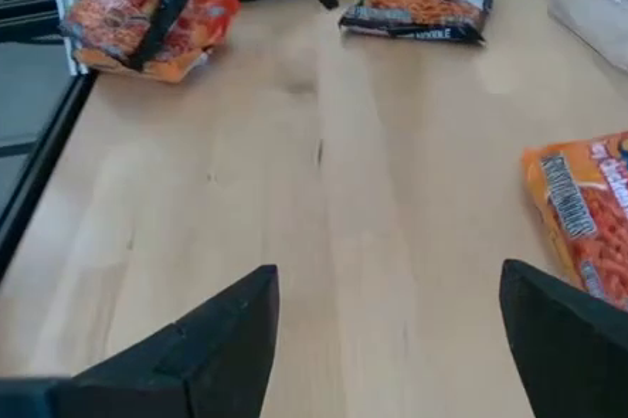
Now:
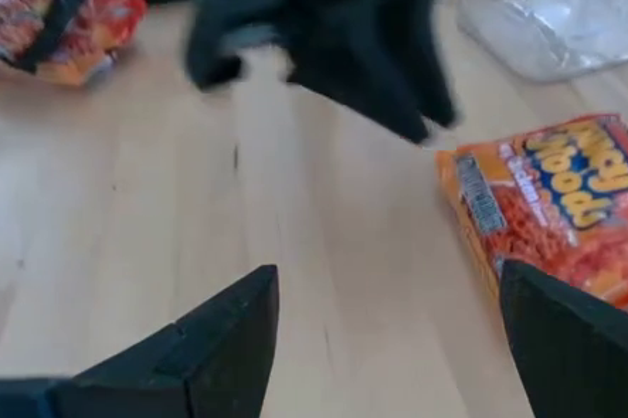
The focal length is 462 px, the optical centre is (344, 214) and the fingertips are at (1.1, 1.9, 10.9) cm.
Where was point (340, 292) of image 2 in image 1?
[418, 290]
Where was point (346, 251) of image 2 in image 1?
[426, 249]
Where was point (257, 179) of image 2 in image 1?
[339, 174]
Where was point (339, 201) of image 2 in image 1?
[420, 199]
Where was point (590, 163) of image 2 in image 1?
out of view
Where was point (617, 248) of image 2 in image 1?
out of view
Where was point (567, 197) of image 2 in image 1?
out of view
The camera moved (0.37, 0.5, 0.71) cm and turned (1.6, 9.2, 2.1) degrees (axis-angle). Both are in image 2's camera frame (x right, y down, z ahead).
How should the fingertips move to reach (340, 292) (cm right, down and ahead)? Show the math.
Same point in image 1: (418, 290)
Lens distortion: small
Without the rotation = (418, 290) rotated by (-1.6, -9.2, -2.1) degrees = (346, 301)
Shift in y = 301 - 292 = 9 px, too small to triangulate
Depth by eye ≈ 25.6 cm
Right of the camera = (x - centre x) × depth / focal length = (340 - 344) × 25.6 / 462 = -0.2 cm
Down from the camera = (y - centre y) × depth / focal length = (292 - 214) × 25.6 / 462 = 4.3 cm
Offset = (right, down, depth) - fingertips = (-0.2, 4.3, 25.6) - (1.1, 1.9, 10.9) = (-1.3, 2.4, 14.7) cm
Between the fingers? no
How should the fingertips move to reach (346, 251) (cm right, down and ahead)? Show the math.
Same point in image 1: (426, 249)
Lens distortion: small
Without the rotation = (426, 249) rotated by (-1.6, -9.2, -2.1) degrees = (353, 260)
Shift in y = 260 - 251 = 9 px, too small to triangulate
Depth by eye ≈ 27.6 cm
Right of the camera = (x - centre x) × depth / focal length = (346 - 344) × 27.6 / 462 = 0.1 cm
Down from the camera = (y - centre y) × depth / focal length = (251 - 214) × 27.6 / 462 = 2.2 cm
Offset = (right, down, depth) - fingertips = (0.1, 2.2, 27.6) - (1.1, 1.9, 10.9) = (-1.0, 0.3, 16.7) cm
Between the fingers? no
